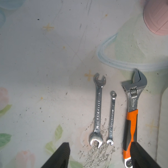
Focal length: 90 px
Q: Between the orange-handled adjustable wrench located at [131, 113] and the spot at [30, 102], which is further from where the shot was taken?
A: My answer is the spot at [30, 102].
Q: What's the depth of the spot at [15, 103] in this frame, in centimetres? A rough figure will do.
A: About 22 centimetres.
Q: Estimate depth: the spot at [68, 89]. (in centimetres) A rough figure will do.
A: The camera is 22 centimetres from the spot at [68, 89].
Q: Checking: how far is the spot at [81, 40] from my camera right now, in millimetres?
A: 227 millimetres, roughly.
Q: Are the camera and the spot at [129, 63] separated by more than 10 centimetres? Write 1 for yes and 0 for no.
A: 1
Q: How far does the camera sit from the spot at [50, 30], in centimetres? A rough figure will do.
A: 23 centimetres, roughly.
